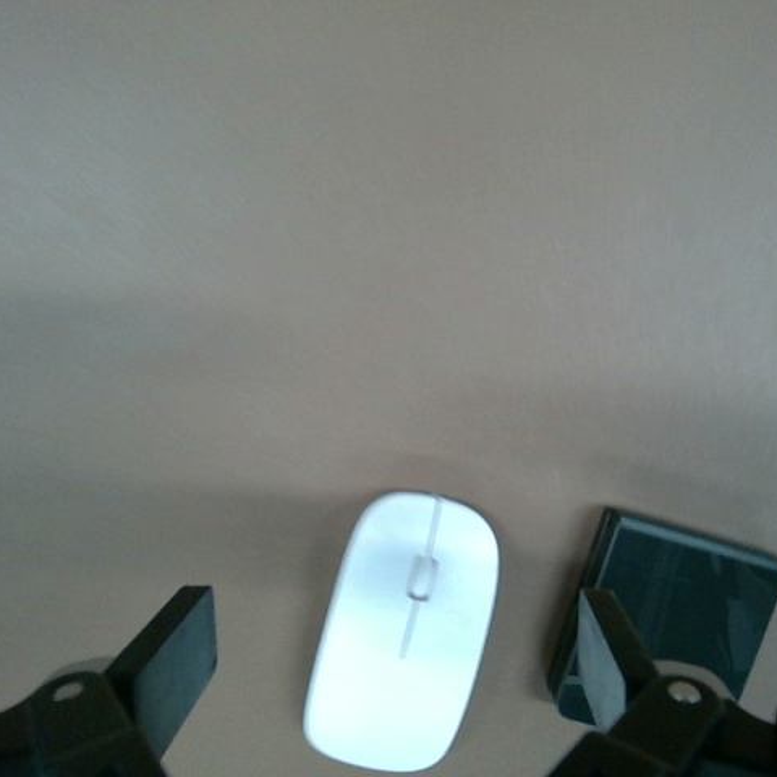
Would a 4 in advance of the TCP along its approach vector fall short of the mouse? (yes/no)
=> No
